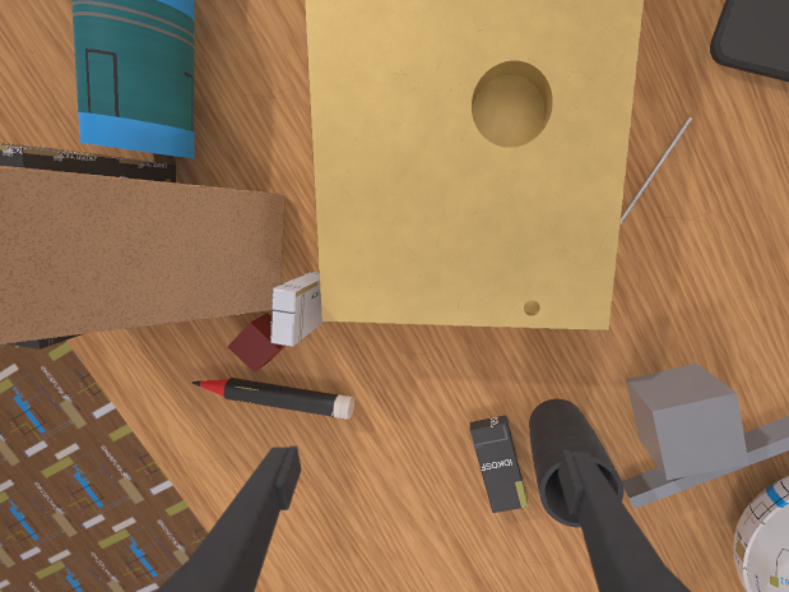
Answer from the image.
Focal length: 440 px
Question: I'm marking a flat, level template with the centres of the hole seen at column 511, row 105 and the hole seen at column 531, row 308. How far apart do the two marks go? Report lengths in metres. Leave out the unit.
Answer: 0.10

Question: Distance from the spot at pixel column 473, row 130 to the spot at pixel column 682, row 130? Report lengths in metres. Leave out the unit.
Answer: 0.12

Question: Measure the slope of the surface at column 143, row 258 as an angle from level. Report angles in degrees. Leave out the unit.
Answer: 56

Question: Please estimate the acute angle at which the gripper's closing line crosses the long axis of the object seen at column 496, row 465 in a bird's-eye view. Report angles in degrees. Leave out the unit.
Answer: 74

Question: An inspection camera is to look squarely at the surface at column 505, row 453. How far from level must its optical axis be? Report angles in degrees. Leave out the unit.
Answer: 90

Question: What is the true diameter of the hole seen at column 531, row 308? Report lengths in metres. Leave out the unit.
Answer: 0.01

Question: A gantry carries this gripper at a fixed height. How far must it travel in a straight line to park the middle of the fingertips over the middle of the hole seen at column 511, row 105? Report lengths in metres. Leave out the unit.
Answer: 0.12

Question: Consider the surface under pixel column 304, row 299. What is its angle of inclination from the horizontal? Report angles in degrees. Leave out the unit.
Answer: 90

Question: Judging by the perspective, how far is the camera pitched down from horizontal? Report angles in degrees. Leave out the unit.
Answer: 74

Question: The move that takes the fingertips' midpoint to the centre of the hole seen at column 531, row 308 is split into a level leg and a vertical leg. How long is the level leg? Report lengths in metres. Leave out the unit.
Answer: 0.05

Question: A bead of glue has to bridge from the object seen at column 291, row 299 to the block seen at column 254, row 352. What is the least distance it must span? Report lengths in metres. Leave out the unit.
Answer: 0.02

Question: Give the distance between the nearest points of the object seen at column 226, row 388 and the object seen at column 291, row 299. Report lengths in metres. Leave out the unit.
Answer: 0.05

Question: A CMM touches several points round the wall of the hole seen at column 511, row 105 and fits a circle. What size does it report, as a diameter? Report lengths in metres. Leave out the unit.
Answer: 0.04

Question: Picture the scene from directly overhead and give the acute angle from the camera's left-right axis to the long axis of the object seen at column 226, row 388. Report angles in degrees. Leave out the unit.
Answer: 6

